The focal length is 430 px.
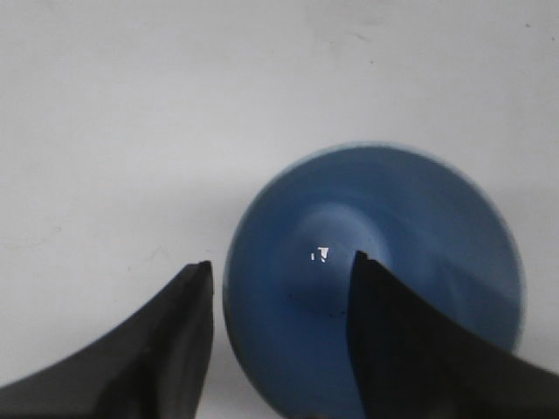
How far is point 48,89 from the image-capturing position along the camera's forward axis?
0.190 m

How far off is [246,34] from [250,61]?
0.041 ft

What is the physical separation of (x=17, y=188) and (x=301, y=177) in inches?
4.81

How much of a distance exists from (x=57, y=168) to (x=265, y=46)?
106mm

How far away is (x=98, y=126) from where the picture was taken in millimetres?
189

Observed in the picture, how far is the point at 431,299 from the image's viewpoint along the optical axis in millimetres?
147

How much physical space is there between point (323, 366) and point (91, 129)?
5.40 inches

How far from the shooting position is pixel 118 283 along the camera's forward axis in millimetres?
184

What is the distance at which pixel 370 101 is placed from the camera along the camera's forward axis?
19.4 centimetres

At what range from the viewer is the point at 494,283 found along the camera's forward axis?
0.399 ft

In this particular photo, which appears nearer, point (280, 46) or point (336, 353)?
point (336, 353)

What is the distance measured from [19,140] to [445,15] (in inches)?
7.80

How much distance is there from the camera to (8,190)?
0.609 ft

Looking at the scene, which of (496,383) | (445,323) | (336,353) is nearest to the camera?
(496,383)

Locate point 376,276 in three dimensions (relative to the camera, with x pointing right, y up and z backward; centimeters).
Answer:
(2.5, -2.3, -11.2)

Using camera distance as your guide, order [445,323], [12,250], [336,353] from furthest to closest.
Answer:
[12,250] > [336,353] > [445,323]

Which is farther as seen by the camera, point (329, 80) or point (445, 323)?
point (329, 80)

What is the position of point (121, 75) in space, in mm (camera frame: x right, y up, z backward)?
(-70, 51, -192)

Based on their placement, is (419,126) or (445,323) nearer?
(445,323)

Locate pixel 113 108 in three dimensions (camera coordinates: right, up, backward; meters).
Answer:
(-0.073, 0.036, -0.190)

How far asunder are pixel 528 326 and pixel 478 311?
3.35 inches

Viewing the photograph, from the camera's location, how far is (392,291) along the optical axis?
0.338ft

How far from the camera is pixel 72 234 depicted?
185 mm
